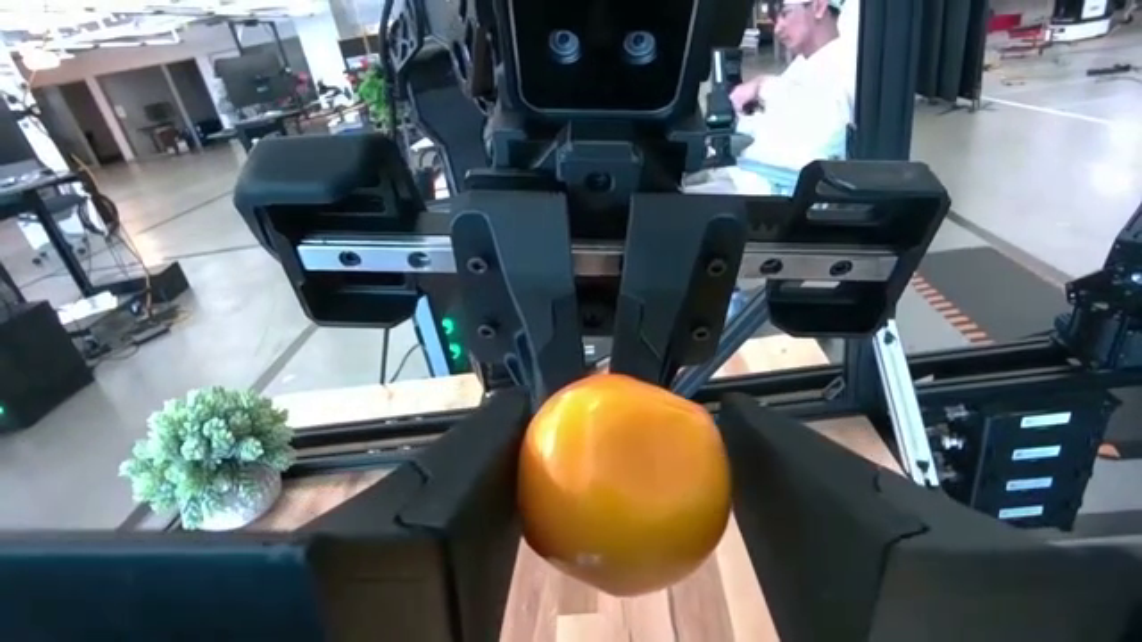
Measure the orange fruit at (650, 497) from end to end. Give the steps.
True span: about 3.2 cm
Edge pixels: (523, 438), (723, 532)
Apparent span = sqrt((723 - 523)^2 + (532 - 438)^2) = 221 px
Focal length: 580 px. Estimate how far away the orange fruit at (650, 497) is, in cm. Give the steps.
Depth = focal length * true span / apparent span = 580 * 3.2 / 221 = 8.4 cm
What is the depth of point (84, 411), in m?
2.970
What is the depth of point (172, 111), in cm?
533.3
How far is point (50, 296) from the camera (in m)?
4.025
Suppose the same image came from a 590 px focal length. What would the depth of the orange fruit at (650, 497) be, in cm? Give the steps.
Depth = focal length * true span / apparent span = 590 * 3.2 / 221 = 8.5 cm
